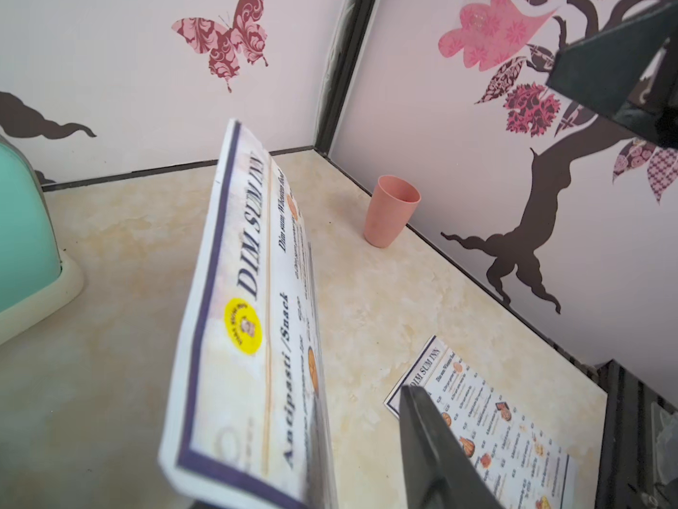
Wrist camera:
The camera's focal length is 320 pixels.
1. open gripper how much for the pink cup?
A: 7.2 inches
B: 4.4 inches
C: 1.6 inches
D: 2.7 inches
D
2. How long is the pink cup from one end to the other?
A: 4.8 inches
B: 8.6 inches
A
